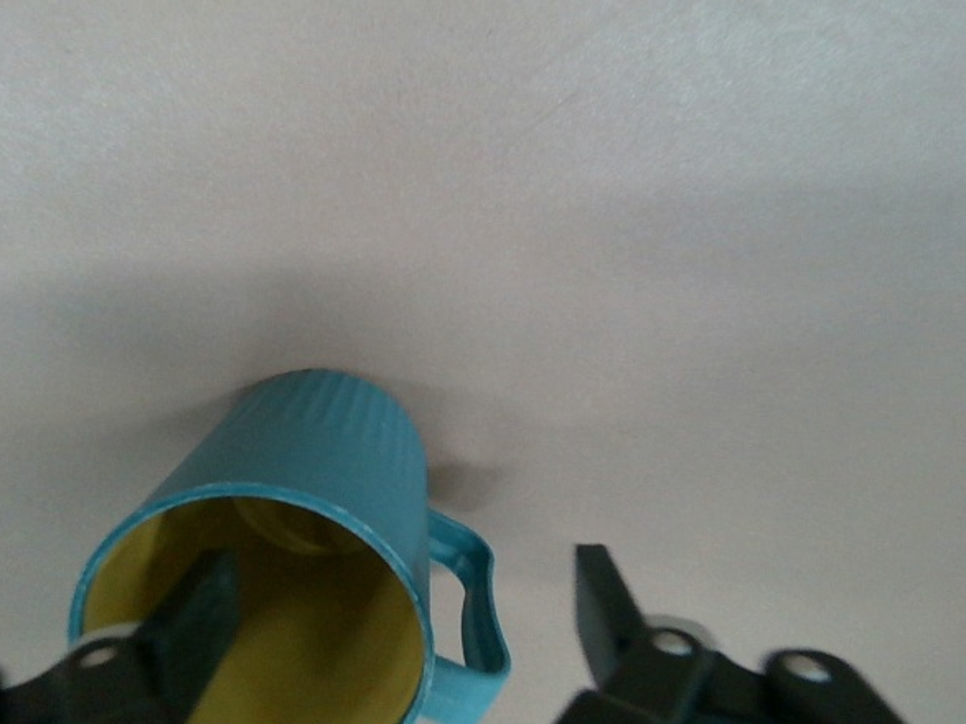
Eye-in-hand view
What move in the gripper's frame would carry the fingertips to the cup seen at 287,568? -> Left: 4.5 centimeters, down: 3.1 centimeters, forward: 5.8 centimeters.
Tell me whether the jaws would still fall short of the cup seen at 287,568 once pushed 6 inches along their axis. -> No.
